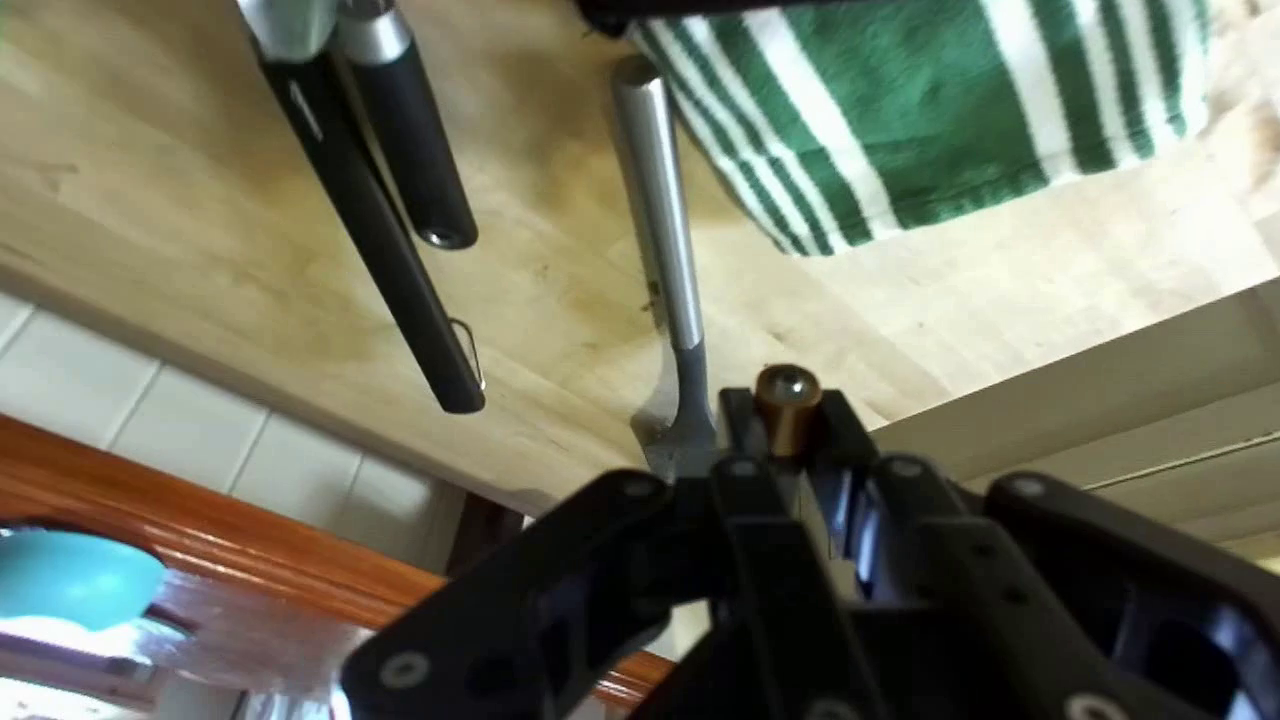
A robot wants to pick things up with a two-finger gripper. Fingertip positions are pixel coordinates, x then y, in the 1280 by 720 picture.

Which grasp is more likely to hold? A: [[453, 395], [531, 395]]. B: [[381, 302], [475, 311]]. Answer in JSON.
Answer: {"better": "B", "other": "misses"}

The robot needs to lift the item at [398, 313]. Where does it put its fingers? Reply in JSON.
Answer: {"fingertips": [[378, 301], [471, 300]]}

